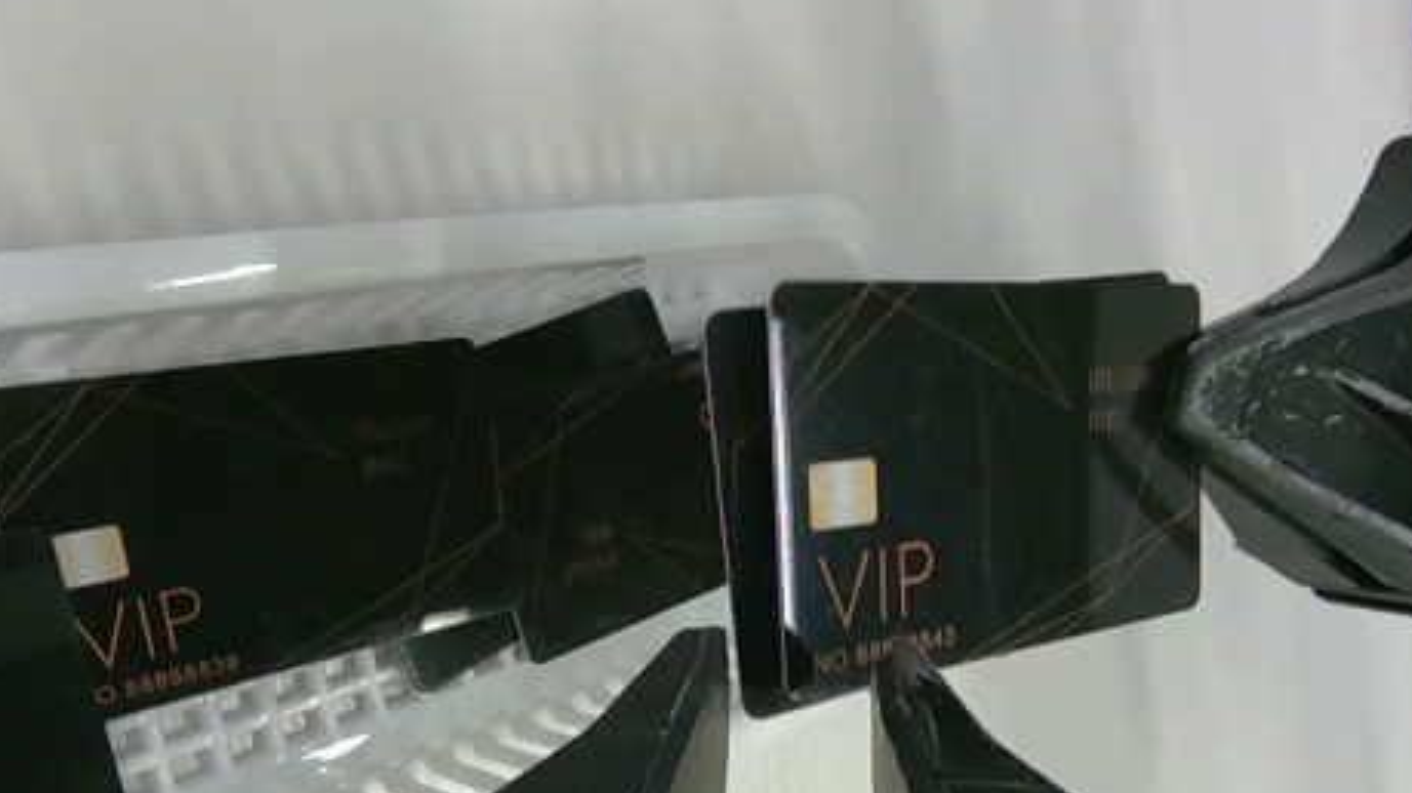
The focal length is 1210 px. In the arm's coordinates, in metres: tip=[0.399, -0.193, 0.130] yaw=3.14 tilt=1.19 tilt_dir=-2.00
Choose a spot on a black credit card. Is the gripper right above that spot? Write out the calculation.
Black credit card: at (253, 520)
Where the gripper would land: (784, 669)
Error right in the image ≈ -0.029 m
Error up in the image ≈ 0.026 m
Image right, in the arm's axes = (cos(yaw), sin(yaw)) = (cos(3.14), sin(3.14)) = (-1.000, 0.002)
Image up, in the arm's axes = (-sin(yaw), cos(yaw)) = (-0.002, -1.000)
Move = error right × image right + error up × image up = -0.029 × (-1.000, 0.002) + 0.026 × (-0.002, -1.000) = (0.029, -0.026) m
Target = tip + move = (0.399, -0.193) + (0.029, -0.026) = (0.428, -0.219) m
Distance to move = √(0.029² + (-0.026)²) = 0.039 m
Lined up (within 0.02 m)? 0.039 ≥ 0.02, so no
